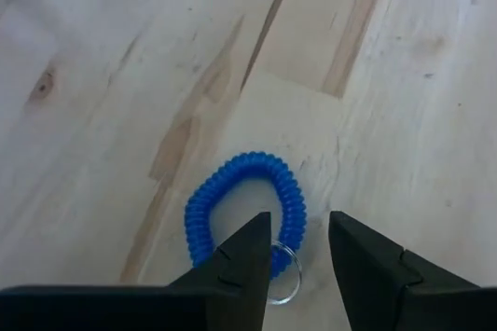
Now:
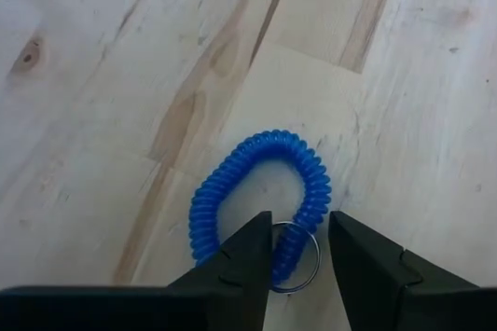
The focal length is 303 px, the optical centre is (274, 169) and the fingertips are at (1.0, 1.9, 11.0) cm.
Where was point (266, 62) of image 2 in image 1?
[255, 88]
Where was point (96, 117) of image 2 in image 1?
[103, 141]
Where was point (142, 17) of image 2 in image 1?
[143, 48]
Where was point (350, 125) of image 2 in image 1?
[331, 146]
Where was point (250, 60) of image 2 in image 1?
[240, 87]
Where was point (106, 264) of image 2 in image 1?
[111, 270]
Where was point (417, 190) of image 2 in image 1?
[392, 205]
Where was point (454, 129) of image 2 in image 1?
[427, 149]
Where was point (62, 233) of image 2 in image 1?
[72, 243]
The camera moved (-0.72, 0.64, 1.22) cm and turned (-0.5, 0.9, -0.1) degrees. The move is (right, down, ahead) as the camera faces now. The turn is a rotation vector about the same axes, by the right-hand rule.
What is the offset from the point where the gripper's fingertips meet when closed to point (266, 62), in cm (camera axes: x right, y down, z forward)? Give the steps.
Same point in image 1: (255, 88)
Lens distortion: small
Corrected for the turn = (255, 88) rotated by (0.5, -0.9, 0.1) degrees = (250, 85)
Parallax in y = 85 - 62 = 23 px
Pixels from centre = 85 - 169 = -84 px
Depth = (focal length * move down - pixels from centre * move ahead) / parallax = (303 * 0.64 - (-84) * 1.22) / 23 = (193.92 - (-102.48)) / 23 = 296.4 / 23 = 12.9 cm
Right of the camera = (x - centre x) * depth / focal length = (266 - 274) * 12.9 / 303 = -0.3 cm
Down from the camera = (y - centre y) * depth / focal length = (62 - 169) * 12.9 / 303 = -4.6 cm
From the fingertips = (right, down, depth) - fingertips = (-0.3, -4.6, 12.9) - (1.0, 1.9, 11.0) = (-1.3, -6.5, 1.9) cm
Between the fingers? no
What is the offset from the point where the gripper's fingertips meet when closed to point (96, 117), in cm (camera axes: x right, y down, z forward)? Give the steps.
Same point in image 1: (103, 141)
Lens distortion: small
Corrected for the turn = (103, 141) rotated by (0.5, -0.9, 0.1) degrees = (97, 138)
Parallax in y = 138 - 117 = 21 px
Pixels from centre = 138 - 169 = -31 px
Depth = (focal length * move down - pixels from centre * move ahead) / parallax = (303 * 0.64 - (-31) * 1.22) / 21 = (193.92 - (-37.82)) / 21 = 231.74 / 21 = 11.0 cm
Right of the camera = (x - centre x) * depth / focal length = (96 - 274) * 11.0 / 303 = -6.5 cm
Down from the camera = (y - centre y) * depth / focal length = (117 - 169) * 11.0 / 303 = -1.9 cm
From the fingertips = (right, down, depth) - fingertips = (-6.5, -1.9, 11.0) - (1.0, 1.9, 11.0) = (-7.5, -3.8, 0.0) cm
Between the fingers? no
